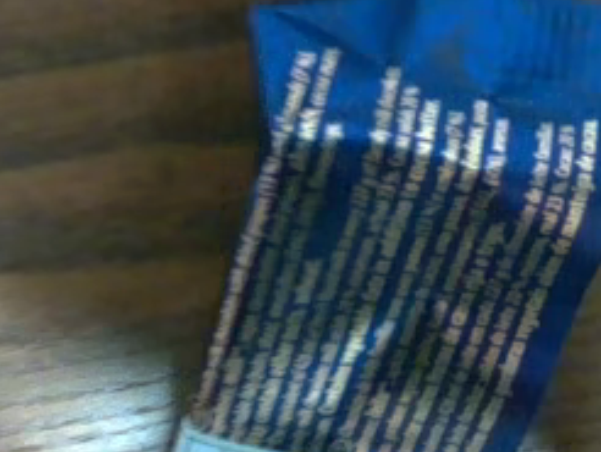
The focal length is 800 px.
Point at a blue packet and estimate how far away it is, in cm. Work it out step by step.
Location: (462, 86)
Endpoints: (224, 304), (551, 372)
Size in pixels = sqrt((551 - 224)**2 + (372 - 304)**2) = 334 px
Real size ~ 3.2 cm
Distance = focal length * real size / size in pixels = 800 * 3.2 / 334 = 7.7 cm
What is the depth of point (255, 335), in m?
0.074
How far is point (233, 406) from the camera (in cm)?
7.7
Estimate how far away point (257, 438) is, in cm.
7.8
